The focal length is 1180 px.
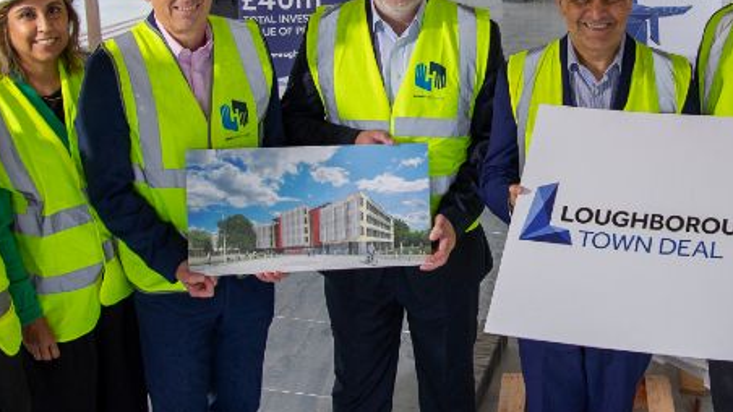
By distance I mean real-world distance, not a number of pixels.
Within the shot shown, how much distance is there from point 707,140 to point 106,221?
1.51 metres

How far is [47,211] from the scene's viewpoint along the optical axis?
3039 mm

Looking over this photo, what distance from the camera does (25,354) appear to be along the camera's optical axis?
3.10 metres

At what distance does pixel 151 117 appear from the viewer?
3.07 m

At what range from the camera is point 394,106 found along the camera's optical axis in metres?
3.21

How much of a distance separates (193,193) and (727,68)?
1.40m

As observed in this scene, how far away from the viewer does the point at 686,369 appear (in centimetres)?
420

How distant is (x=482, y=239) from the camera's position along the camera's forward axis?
11.2 feet

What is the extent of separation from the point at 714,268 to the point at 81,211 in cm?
160

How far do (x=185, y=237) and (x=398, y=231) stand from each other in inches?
21.5

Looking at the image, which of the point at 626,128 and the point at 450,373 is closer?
the point at 626,128

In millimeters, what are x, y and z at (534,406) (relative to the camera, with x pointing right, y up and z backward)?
(459, -548, -3191)

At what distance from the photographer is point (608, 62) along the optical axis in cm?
301

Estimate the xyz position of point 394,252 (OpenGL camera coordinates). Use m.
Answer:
(0.08, -0.12, -3.09)

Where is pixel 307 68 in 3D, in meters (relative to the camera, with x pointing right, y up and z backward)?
(-0.16, 0.38, -3.31)

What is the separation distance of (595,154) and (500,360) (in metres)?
1.97

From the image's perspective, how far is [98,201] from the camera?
10.0 ft

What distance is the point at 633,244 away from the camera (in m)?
2.86

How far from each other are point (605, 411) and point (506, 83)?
3.02 ft
